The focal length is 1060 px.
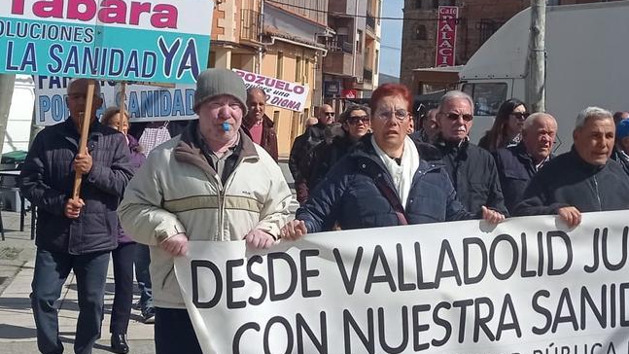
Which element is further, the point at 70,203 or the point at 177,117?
the point at 177,117

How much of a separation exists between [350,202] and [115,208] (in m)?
2.31

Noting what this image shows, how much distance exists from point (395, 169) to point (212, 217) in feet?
2.83

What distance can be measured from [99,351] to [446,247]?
11.4ft

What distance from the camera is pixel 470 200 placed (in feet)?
19.3

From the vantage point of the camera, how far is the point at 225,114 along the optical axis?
4.54 metres

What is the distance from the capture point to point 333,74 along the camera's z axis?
66.6 m

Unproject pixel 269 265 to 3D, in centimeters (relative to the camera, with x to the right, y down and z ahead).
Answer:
(-19, 38, 458)

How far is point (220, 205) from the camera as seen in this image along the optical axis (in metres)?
4.56

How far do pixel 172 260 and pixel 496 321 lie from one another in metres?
1.53

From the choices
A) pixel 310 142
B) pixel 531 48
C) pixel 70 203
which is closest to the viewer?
pixel 70 203

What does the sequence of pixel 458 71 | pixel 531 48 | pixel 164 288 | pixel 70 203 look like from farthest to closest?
pixel 458 71, pixel 531 48, pixel 70 203, pixel 164 288

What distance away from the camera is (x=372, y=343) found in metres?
4.71

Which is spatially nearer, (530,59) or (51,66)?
(51,66)

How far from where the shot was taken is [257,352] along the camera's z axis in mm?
4546

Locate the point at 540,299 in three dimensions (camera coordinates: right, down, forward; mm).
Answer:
(1072, 580, 4971)

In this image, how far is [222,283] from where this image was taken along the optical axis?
4.50 metres

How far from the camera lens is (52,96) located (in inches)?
488

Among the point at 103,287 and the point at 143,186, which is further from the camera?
the point at 103,287

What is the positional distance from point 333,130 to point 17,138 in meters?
11.0

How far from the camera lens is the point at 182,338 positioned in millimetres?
4575

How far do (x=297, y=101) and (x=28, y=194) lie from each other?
9807mm

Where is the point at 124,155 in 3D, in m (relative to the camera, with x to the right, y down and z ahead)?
(-1.18, -0.14, 6.68)
